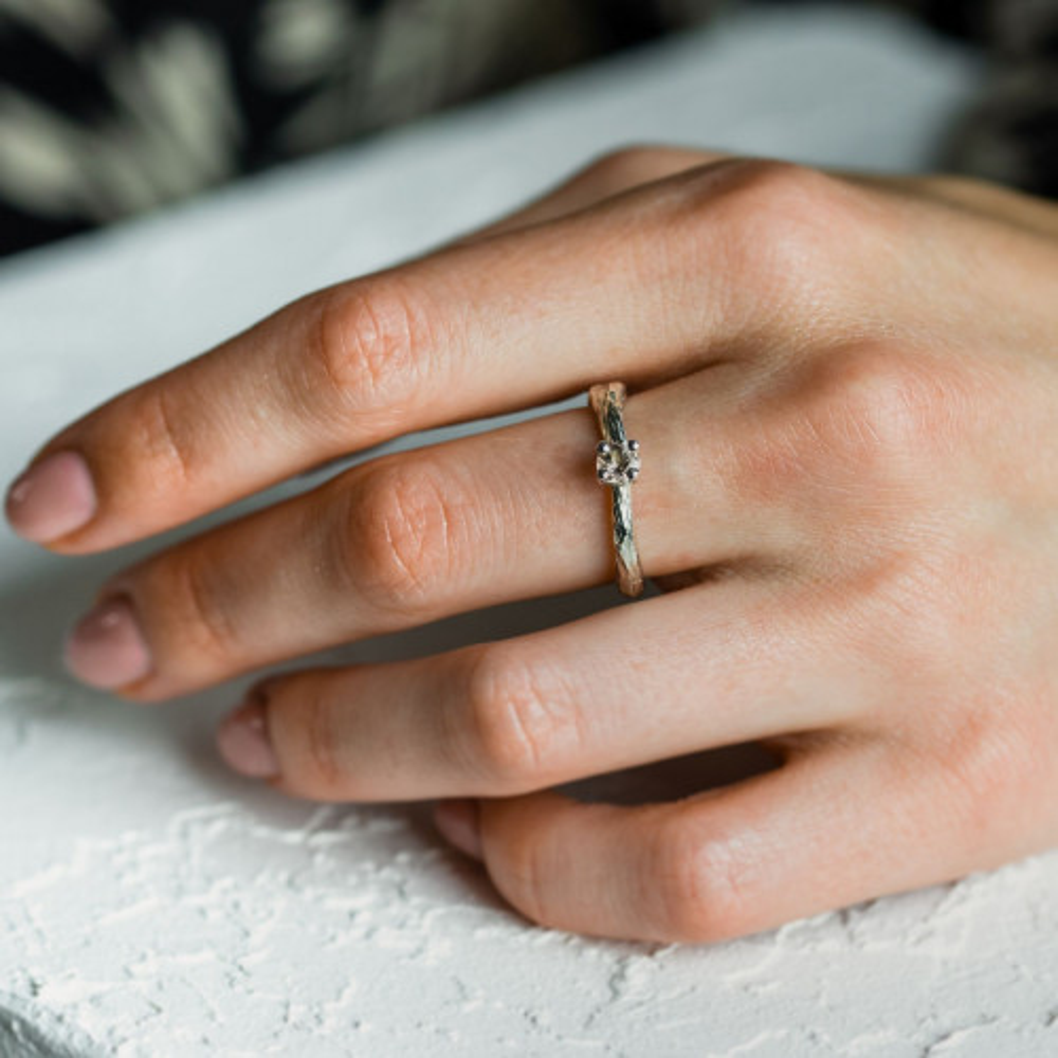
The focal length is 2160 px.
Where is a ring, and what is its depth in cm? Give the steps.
Location: (618, 479)
Endpoints: (606, 384), (633, 595)
Size in pixels = sqrt((633 - 606)^2 + (595 - 384)^2) = 213 px
True size ≈ 1.9 cm
Distance = focal length * true size / size in pixels = 2160 * 1.9 / 213 = 19.3 cm
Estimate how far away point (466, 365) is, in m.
0.20
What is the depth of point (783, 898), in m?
0.19
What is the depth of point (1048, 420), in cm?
20.8
